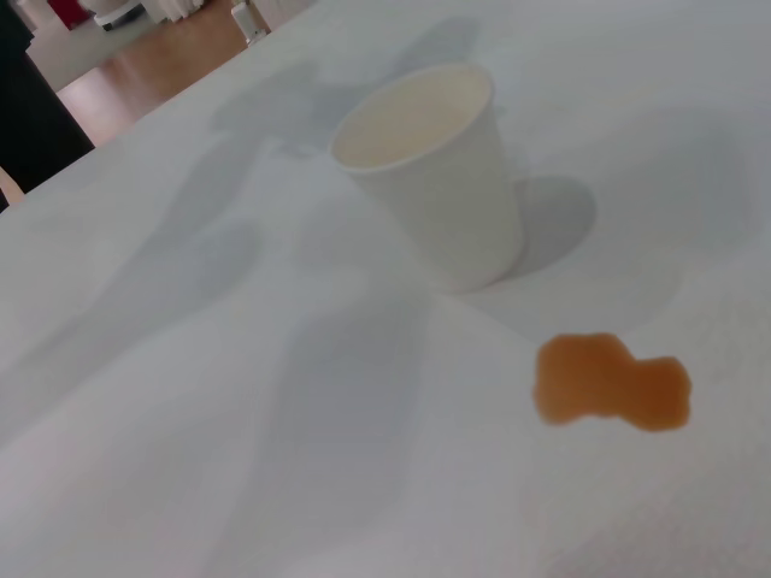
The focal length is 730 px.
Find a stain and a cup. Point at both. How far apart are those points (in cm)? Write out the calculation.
Stain: pixel (613, 381), depth ~ 27.3 cm
Cup: pixel (434, 169), depth ~ 29.1 cm
Difference across the image ~ 10.5 cm
Depth difference = 29.1 - 27.3 = 1.8 cm
Straight-line distance = sqrt(difference across the image**2 + depth difference**2) = sqrt(10.5**2 + 1.8**2) = 10.7 cm
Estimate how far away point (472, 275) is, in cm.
33.6
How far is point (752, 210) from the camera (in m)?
0.304
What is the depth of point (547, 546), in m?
0.239
